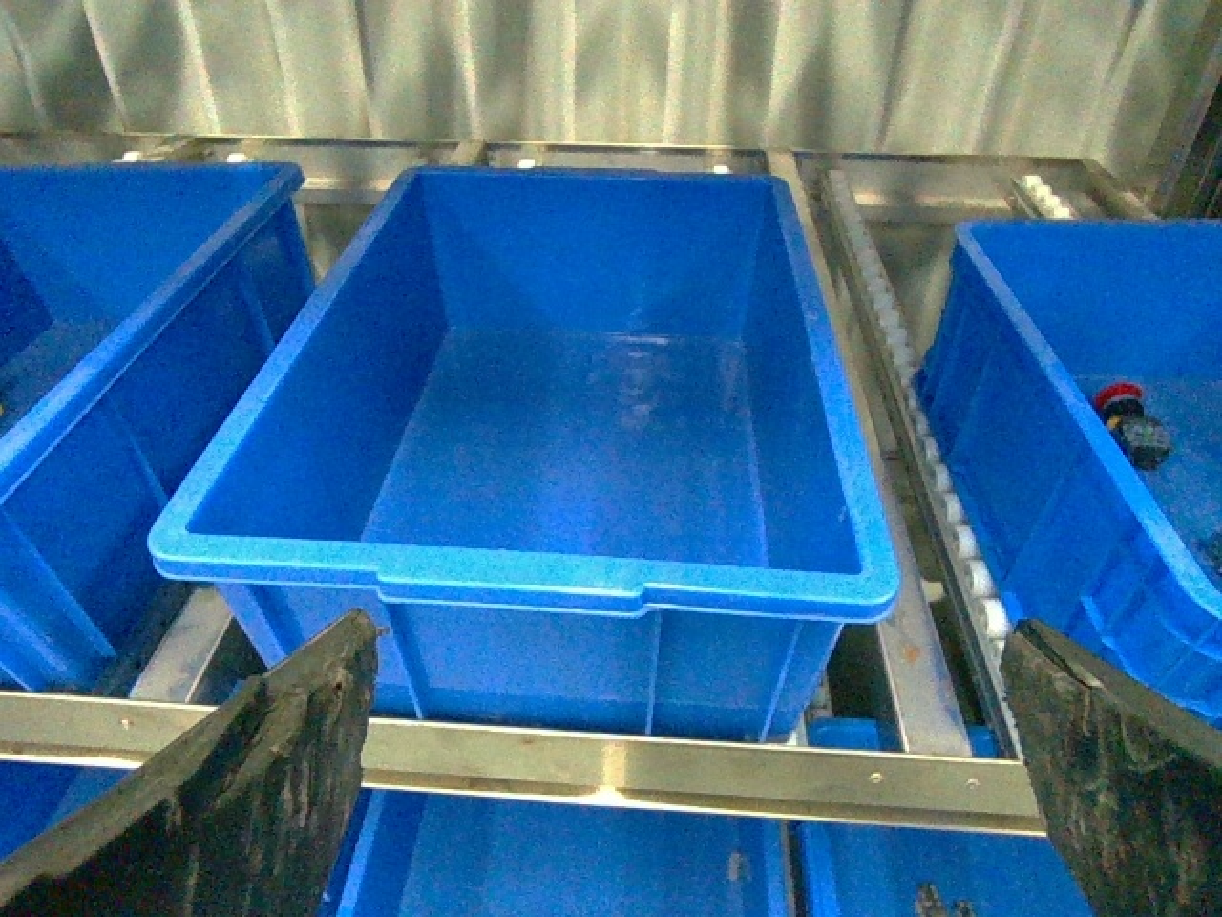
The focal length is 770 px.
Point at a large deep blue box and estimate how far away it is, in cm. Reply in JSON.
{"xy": [548, 434], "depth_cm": 67.7}
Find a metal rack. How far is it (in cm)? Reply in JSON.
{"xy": [923, 782], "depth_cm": 40.8}
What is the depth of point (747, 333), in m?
0.757
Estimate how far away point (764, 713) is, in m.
0.434
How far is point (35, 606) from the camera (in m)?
0.432
